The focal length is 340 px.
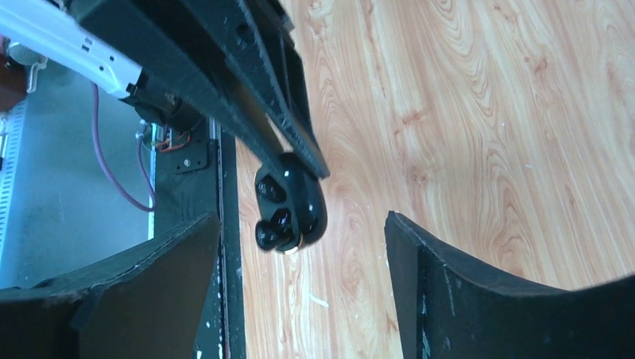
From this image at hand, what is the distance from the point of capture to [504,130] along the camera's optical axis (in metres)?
0.460

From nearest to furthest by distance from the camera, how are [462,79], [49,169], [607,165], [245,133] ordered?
[245,133] → [607,165] → [462,79] → [49,169]

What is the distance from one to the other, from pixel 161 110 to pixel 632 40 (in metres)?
0.642

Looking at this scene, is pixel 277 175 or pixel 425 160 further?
pixel 425 160

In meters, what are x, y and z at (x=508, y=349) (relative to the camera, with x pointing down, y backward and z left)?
(0.028, -0.057, -0.032)

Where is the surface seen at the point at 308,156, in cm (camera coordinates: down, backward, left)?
(-1.1, -17.2, 0.5)

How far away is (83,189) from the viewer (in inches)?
24.94

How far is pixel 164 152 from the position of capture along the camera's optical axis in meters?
0.598

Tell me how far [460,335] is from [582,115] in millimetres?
497

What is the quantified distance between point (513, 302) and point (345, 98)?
50.8cm

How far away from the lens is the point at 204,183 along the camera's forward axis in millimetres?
562

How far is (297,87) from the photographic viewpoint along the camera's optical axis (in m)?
0.192

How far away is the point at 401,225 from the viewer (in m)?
0.121

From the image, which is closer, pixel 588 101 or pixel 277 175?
pixel 277 175

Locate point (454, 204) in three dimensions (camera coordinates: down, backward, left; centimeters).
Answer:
(3.3, -45.2, -18.1)

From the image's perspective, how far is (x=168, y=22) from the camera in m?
0.143

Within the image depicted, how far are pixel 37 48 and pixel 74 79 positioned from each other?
1.308 feet

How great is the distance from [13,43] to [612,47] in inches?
41.82

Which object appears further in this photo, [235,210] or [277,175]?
[235,210]

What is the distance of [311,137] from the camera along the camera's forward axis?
18.3 centimetres

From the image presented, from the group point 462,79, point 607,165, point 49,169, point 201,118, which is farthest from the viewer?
point 49,169

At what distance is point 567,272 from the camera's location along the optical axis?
1.307ft

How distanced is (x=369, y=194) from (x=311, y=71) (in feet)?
0.759
